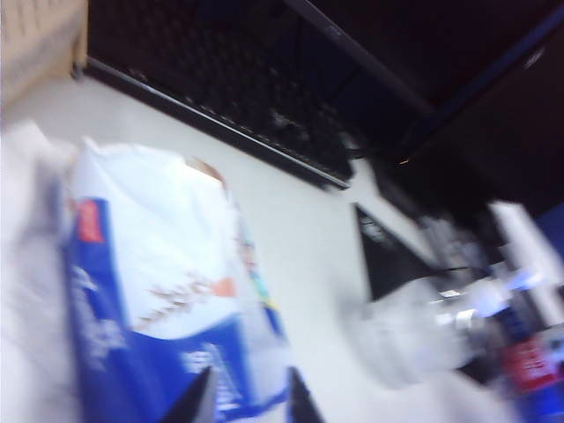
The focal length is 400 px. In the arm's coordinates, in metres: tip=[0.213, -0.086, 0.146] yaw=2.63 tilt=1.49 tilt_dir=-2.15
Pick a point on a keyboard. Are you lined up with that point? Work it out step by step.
Keyboard: at (206, 74)
Spot straight below the gripper: below the image
Error right in the image ~ -0.039 m
Error up in the image ~ 0.355 m
Image right, in the arm's axes = (cos(yaw), sin(yaw)) = (cos(2.63), sin(2.63)) = (-0.872, 0.490)
Image up, in the arm's axes = (-sin(yaw), cos(yaw)) = (-0.490, -0.872)
Move = error right * image right + error up * image up = -0.039 * (-0.872, 0.490) + 0.355 * (-0.490, -0.872) = (-0.140, -0.329) m
Goal = tip + move = (0.213, -0.086) + (-0.140, -0.329) = (0.073, -0.415) m
Length of the move = sqrt((-0.140)**2 + (-0.329)**2) = 0.358 m
Lined up (within 0.02 m)? 0.358 >= 0.02, so no
